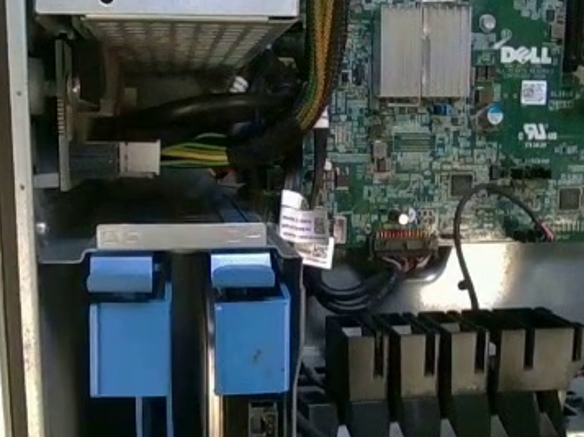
- Would you say pixel [329, 90] or the spot at pixel [66, 249] is farther from the camera?
- pixel [329, 90]
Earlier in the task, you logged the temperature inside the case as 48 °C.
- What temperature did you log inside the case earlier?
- You logged a temperature of 48 °C.
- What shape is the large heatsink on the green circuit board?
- The heatsink is roughly rectangular.
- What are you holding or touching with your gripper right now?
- Nothing that can be seen
- distance camera pixel [362, 254]
Report lengths in inches.
- 12.6 inches
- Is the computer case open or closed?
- The case is open, with its internal parts exposed.
